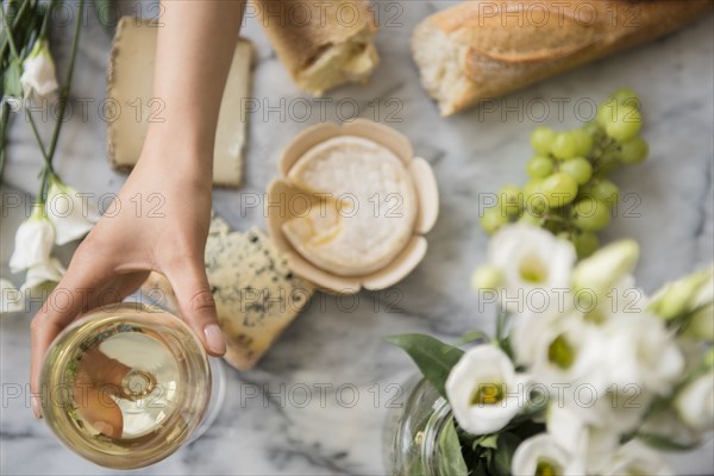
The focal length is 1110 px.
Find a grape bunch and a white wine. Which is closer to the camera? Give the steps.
Grape bunch: at (575, 175), depth ≈ 65.3 cm
White wine: at (125, 386), depth ≈ 55.1 cm
Compare the depths: 55.1 < 65.3
Closer: white wine
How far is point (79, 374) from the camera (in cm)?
53.6
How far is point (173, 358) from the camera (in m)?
0.552
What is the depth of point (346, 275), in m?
0.665
